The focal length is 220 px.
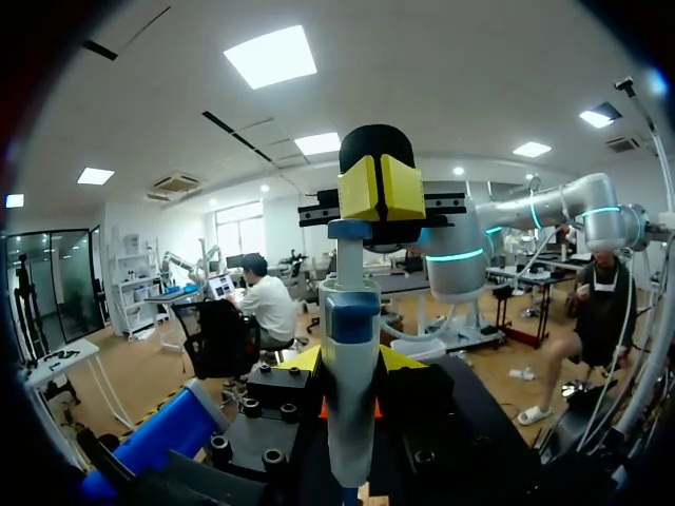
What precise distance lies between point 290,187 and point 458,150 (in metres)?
3.48

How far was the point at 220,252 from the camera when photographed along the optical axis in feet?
10.20

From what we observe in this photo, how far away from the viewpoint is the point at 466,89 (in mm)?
1494

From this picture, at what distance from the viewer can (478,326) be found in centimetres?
218.6

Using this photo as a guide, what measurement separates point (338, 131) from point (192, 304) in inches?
102.38

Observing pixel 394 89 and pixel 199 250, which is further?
pixel 199 250

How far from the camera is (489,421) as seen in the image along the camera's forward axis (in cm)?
34.7

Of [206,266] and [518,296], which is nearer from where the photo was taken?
[206,266]

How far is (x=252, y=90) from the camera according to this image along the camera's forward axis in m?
1.42

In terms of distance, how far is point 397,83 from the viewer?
5.156 ft

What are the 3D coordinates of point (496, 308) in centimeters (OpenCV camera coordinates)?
(231.4, 70.0, 290.2)

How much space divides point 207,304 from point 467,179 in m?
5.88

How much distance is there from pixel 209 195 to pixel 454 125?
4.56 metres

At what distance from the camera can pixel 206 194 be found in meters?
3.68

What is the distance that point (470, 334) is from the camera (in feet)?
6.74

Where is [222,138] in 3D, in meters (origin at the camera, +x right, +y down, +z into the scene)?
(-1.548, -1.538, 2.116)

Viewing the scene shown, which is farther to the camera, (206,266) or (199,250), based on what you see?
(199,250)
